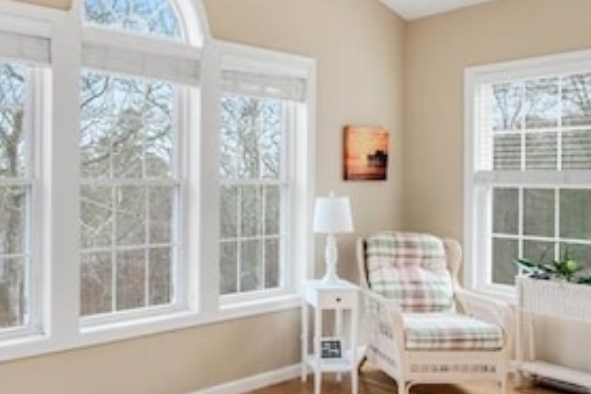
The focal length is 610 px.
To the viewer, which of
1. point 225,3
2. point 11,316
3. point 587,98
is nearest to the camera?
point 11,316

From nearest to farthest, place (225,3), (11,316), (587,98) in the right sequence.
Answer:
(11,316)
(225,3)
(587,98)

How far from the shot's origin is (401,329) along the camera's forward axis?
155 inches

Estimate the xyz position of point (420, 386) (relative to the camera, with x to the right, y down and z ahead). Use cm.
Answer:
(79, 128, 444)

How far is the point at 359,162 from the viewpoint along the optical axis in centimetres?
475

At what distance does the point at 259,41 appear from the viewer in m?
4.01

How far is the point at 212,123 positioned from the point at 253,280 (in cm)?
112

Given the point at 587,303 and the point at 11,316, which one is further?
the point at 587,303

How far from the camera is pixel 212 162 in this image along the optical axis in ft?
12.2

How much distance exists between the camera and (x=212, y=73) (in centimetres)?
367

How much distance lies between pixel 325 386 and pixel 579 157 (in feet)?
7.43

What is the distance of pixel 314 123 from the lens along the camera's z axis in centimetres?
439

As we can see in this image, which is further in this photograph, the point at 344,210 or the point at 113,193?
the point at 344,210

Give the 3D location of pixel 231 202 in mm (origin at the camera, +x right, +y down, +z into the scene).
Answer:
(-438, 35, 3961)

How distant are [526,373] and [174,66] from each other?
312 cm

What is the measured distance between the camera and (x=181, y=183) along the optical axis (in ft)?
11.9

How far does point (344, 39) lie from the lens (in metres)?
4.66

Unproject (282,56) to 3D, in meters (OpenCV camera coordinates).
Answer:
(-0.12, -0.94, 4.13)

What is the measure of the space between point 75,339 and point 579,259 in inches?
132

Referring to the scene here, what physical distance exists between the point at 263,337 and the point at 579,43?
281 cm

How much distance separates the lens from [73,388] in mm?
3030

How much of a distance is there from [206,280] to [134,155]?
895 millimetres

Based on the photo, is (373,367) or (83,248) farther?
(373,367)
